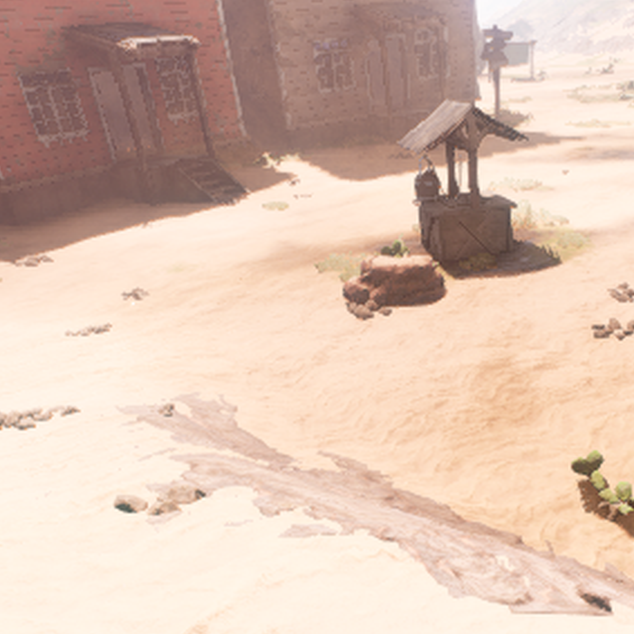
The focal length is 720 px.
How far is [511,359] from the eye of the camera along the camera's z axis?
8411 mm

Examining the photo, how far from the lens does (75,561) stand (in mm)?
1964

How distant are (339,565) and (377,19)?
2527 centimetres

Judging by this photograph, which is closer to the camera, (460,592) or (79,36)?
(460,592)

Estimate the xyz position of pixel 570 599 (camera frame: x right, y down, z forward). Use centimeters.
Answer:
(74, 82, 190)

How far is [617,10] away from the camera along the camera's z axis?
6797cm

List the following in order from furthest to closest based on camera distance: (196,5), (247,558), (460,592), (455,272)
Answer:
(196,5), (455,272), (247,558), (460,592)

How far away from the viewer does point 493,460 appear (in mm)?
6329

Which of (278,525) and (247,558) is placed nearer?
(247,558)

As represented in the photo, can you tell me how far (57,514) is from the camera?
2.77 meters

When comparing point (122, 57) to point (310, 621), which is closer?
point (310, 621)

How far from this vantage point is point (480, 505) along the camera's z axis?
5.51 metres

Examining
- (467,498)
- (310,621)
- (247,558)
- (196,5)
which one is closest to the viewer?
(310,621)

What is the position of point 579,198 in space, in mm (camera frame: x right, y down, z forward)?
(5766, -2468, 15800)

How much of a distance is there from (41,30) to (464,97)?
15.0 m

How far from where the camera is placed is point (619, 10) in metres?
67.7

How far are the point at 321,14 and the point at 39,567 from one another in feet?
85.2

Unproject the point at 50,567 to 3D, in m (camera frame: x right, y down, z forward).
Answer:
(-0.70, 0.68, 1.92)

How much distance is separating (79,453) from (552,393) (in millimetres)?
4990

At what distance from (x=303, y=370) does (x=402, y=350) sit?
1.27 metres

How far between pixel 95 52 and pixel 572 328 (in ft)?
50.5

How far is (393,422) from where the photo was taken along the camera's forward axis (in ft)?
24.0

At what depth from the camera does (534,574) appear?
2122 millimetres
